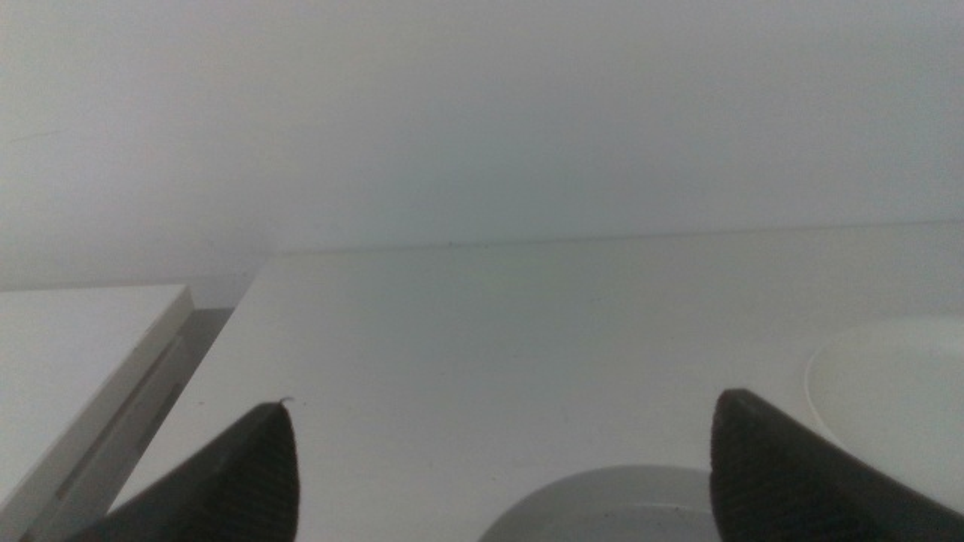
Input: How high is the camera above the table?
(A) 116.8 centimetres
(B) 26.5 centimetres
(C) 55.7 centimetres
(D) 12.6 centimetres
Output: (B)
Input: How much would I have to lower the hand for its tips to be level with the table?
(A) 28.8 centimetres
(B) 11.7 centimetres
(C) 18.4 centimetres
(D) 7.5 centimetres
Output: (C)
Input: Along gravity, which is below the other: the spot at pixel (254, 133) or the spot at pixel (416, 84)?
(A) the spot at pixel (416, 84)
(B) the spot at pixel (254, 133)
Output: (B)
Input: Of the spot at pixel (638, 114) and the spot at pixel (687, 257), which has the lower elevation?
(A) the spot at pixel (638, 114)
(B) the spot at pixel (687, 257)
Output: (B)
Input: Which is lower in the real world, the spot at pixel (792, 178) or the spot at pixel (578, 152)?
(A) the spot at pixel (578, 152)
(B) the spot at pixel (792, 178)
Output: (B)
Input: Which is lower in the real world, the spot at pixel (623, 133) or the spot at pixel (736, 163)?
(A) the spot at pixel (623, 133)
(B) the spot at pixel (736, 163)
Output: (B)
